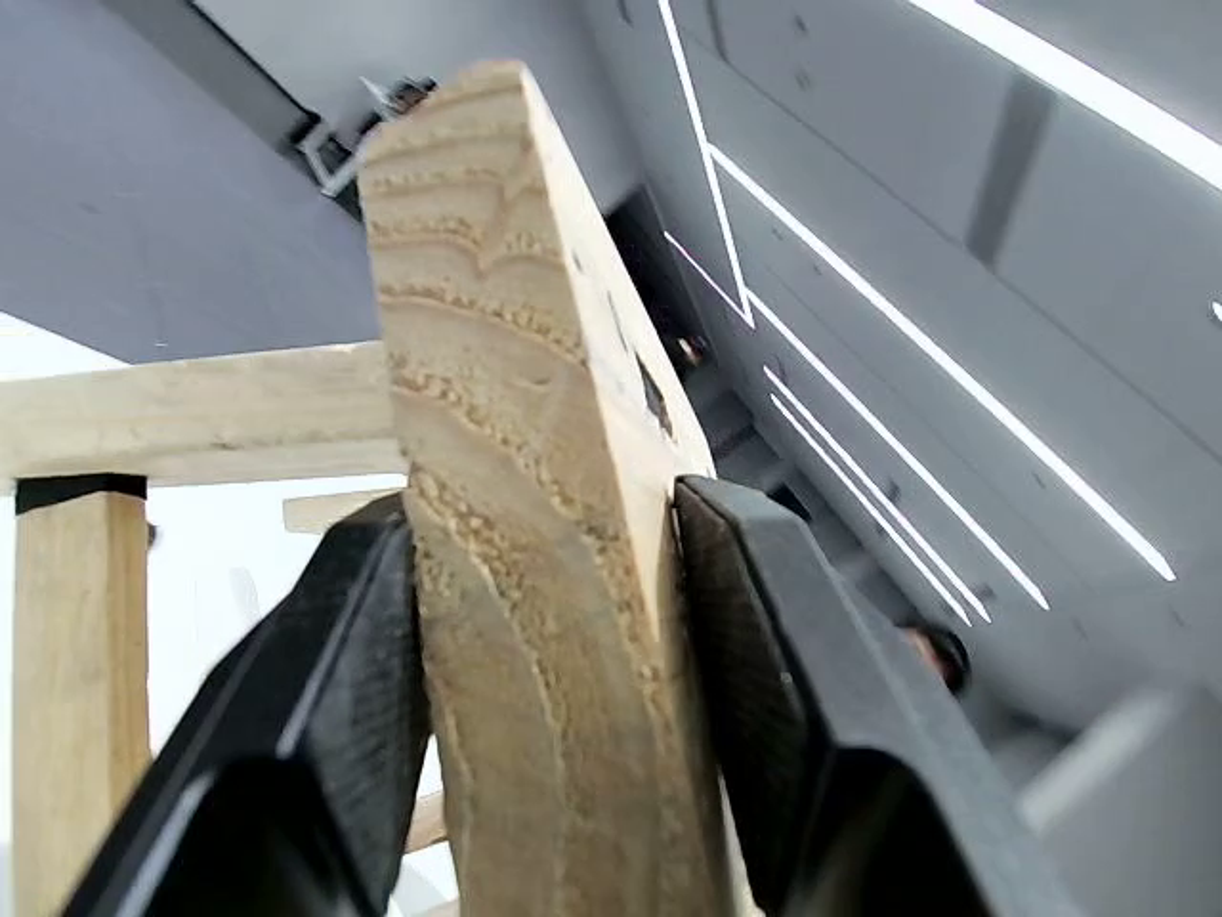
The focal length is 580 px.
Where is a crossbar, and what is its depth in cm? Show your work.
Location: (191, 409)
Endpoints: (192, 359), (201, 481)
Apparent size = sqrt((201 - 192)**2 + (481 - 359)**2) = 122 px
Actual size ~ 2.9 cm
Distance = focal length * actual size / apparent size = 580 * 2.9 / 122 = 13.8 cm
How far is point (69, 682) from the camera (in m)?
0.123
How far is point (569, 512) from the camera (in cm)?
6.9
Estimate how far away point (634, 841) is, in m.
0.062
